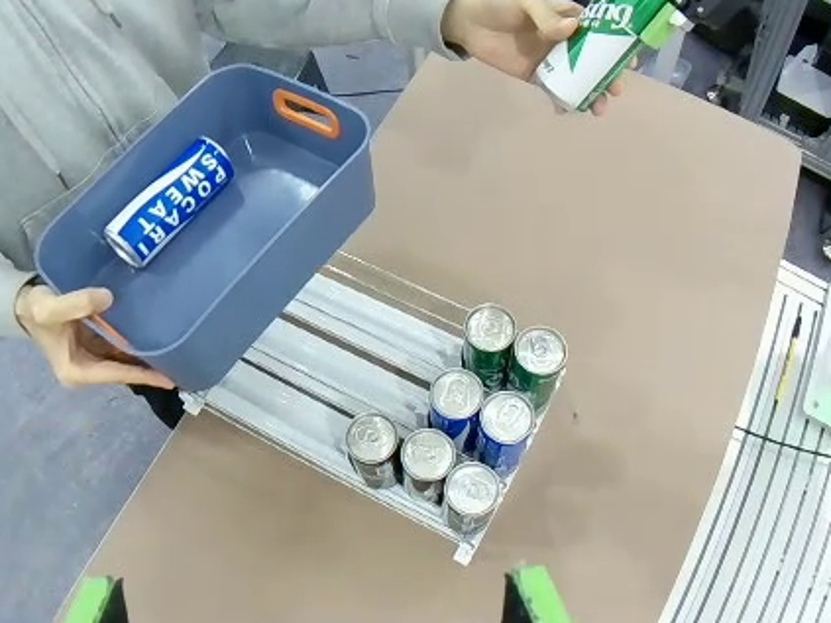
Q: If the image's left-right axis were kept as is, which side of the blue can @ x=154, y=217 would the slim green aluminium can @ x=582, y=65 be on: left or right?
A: right
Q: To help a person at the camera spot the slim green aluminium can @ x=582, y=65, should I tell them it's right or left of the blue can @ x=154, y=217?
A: right
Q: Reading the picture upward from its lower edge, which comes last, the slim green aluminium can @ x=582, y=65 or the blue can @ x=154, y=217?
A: the slim green aluminium can
